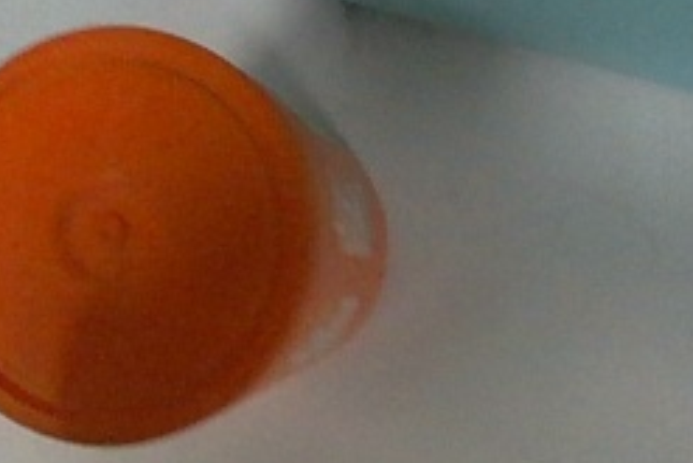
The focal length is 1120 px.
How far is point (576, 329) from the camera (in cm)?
19.0
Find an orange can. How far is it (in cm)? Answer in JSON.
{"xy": [144, 242], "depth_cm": 12.3}
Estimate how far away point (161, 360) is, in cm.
12.2
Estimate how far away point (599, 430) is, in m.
0.188
